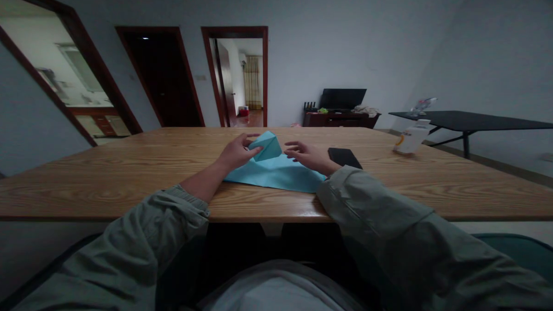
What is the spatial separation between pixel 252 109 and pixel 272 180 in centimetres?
548.2

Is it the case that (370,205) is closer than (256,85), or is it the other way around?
(370,205)

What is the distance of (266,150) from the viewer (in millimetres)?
384

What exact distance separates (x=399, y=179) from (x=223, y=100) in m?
2.661

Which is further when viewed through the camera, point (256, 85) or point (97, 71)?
point (256, 85)

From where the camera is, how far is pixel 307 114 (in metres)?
2.388

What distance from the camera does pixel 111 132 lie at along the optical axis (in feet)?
7.015

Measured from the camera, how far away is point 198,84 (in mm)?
2115

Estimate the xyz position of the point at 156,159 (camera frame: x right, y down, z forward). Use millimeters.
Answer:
(-400, 17, 447)

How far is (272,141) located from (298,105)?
2391 millimetres

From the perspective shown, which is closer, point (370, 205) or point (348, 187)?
point (370, 205)

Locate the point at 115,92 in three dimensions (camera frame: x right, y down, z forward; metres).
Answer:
(-1.961, -1.021, 1.571)

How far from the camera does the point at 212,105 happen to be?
232.4 centimetres

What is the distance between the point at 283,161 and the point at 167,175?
0.332 meters

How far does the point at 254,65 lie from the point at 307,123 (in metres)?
3.801

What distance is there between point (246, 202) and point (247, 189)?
43 mm

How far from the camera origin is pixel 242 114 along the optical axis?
12.372 feet

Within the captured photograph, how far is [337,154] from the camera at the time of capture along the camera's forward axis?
0.505m

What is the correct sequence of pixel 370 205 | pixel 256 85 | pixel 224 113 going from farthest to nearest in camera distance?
1. pixel 256 85
2. pixel 224 113
3. pixel 370 205

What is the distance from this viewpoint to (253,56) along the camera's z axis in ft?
14.222

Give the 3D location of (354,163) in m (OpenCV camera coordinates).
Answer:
(0.225, 0.032, 0.440)

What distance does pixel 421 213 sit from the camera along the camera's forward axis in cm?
22.4

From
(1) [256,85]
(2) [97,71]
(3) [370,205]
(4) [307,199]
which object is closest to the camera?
(3) [370,205]
